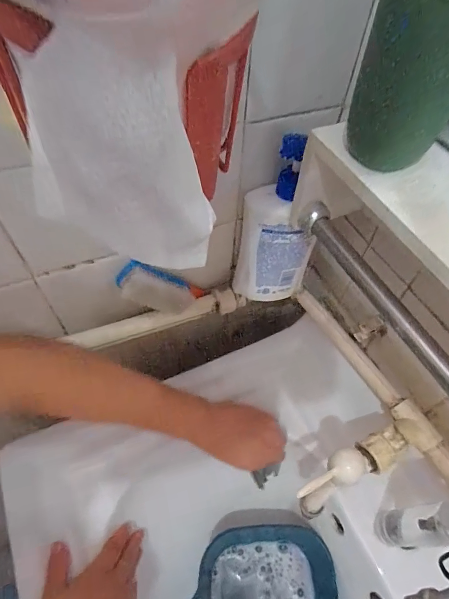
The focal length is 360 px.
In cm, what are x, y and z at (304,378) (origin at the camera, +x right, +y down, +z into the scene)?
(11.4, 11.5, 49.1)

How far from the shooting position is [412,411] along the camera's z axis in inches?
14.62

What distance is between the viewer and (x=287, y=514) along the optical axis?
1.688 feet

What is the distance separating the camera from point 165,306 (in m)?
0.430

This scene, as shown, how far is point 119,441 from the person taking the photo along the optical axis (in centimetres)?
45.2

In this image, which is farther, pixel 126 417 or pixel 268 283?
pixel 268 283

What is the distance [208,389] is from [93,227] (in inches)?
13.96

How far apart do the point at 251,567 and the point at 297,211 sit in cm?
47.8

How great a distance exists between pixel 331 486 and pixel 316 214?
0.258m

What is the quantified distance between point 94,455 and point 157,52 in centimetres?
43.6

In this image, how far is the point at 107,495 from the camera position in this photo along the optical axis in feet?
1.378

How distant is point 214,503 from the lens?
523 mm

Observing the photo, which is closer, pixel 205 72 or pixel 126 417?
pixel 205 72

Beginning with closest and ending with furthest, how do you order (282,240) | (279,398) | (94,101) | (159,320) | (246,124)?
(94,101) → (246,124) → (282,240) → (159,320) → (279,398)

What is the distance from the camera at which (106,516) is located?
16.03 inches

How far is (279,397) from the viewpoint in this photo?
0.492 metres

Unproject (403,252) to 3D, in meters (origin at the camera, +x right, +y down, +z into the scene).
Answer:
(0.185, -0.045, 0.366)

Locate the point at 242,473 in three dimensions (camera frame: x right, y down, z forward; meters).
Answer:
(0.030, 0.272, 0.533)

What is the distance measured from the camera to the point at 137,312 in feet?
1.408

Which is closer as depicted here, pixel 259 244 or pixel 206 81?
pixel 206 81

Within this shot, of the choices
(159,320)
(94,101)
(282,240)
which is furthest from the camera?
(159,320)

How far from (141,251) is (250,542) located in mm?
484

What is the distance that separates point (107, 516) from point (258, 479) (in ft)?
0.642
